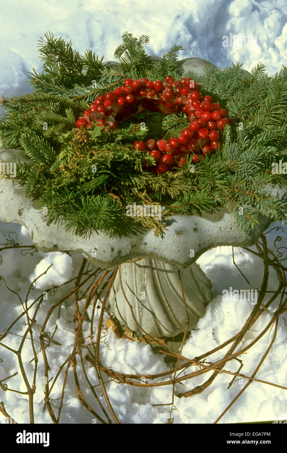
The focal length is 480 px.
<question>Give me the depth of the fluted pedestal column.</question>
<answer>0.862 m</answer>
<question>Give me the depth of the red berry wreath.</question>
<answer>0.719 m</answer>
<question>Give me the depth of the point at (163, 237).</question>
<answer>0.608 m</answer>
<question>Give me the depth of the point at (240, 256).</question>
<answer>1.039 m</answer>
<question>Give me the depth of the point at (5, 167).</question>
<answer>0.663 m</answer>
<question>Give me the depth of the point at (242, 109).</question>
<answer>0.699 m</answer>
